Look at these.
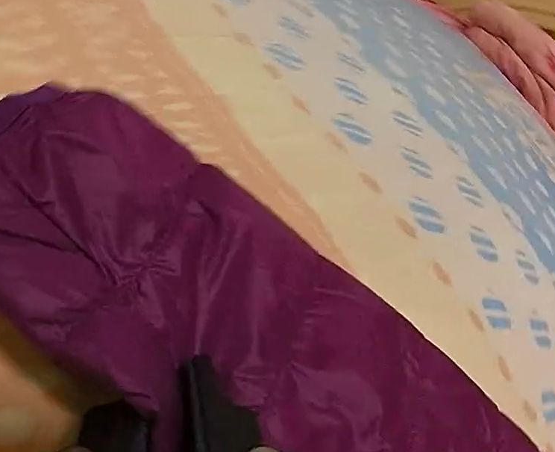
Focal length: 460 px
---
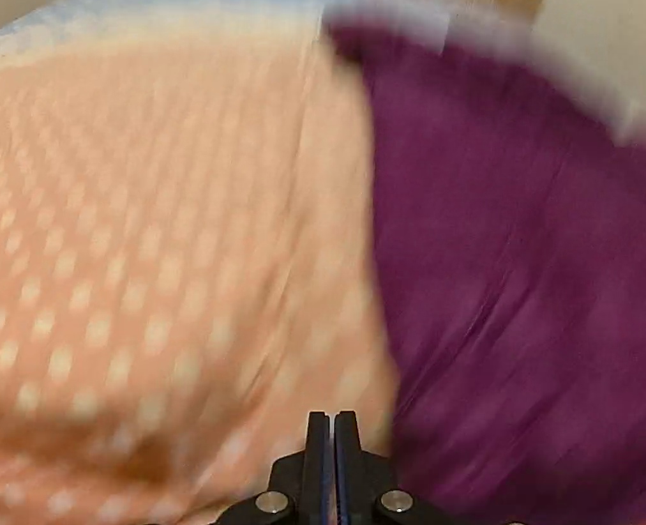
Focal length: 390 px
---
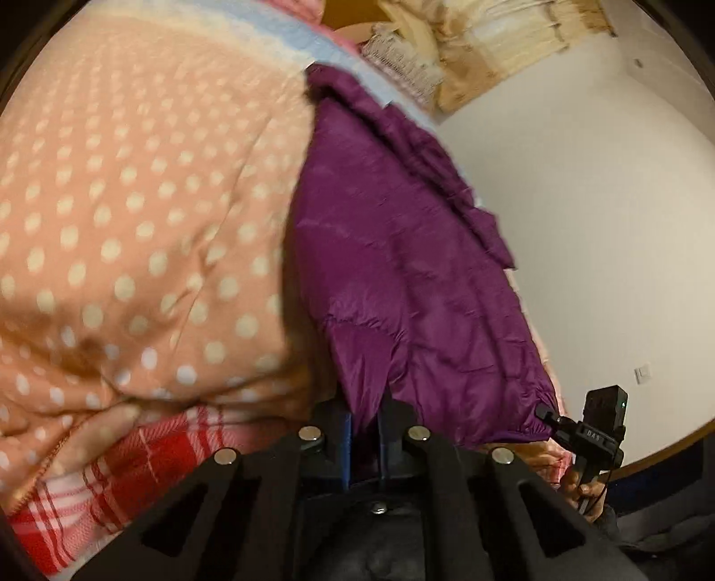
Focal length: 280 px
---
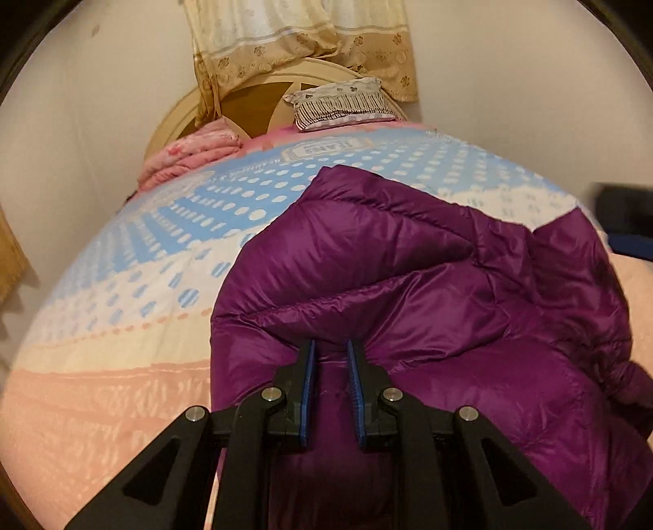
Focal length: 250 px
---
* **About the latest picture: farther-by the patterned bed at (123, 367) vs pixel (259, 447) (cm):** 14.3
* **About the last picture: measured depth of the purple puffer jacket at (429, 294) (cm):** 11.9
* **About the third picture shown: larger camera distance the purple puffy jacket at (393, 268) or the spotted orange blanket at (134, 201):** purple puffy jacket
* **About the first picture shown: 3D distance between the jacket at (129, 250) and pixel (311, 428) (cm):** 7.2
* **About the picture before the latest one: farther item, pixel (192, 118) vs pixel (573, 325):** pixel (573, 325)
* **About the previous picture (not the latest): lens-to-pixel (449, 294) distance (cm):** 22.5
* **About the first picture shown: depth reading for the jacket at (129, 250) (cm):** 11.5
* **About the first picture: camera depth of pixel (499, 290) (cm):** 26.6
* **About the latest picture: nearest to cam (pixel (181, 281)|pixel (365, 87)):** pixel (181, 281)
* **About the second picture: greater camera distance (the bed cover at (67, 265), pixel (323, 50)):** pixel (323, 50)
